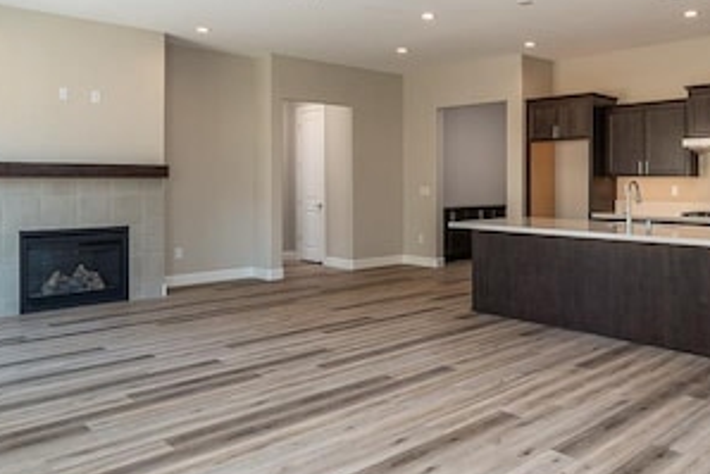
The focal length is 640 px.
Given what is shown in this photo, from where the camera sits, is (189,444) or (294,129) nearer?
(189,444)

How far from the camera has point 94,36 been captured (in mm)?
7082

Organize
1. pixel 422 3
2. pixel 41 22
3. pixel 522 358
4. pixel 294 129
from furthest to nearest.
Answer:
pixel 294 129, pixel 41 22, pixel 422 3, pixel 522 358

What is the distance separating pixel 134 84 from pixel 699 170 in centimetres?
620

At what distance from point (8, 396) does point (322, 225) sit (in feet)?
20.2

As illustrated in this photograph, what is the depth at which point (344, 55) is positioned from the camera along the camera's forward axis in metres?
8.38

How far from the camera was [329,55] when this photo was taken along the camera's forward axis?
844 cm

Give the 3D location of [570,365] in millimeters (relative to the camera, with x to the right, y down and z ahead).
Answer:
(1462, 864, 4165)

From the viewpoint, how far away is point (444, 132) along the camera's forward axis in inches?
374

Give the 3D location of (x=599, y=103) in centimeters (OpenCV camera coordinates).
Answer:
(293, -160, 725)

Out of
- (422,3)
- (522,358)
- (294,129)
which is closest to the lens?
(522,358)

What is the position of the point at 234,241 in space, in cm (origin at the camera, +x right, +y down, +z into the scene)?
(-144, 4, 870)

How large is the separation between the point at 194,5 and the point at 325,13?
3.84ft

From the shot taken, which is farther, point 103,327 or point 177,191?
point 177,191

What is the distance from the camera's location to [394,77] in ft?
31.4

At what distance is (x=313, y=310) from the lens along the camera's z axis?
6.42 meters

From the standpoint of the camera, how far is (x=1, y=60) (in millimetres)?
6656

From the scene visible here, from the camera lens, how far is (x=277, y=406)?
373cm

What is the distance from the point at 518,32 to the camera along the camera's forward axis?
669cm

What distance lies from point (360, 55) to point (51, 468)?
632 cm

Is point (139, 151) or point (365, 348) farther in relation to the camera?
point (139, 151)

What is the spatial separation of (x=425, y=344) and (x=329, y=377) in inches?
39.1

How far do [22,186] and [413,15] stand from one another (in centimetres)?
405
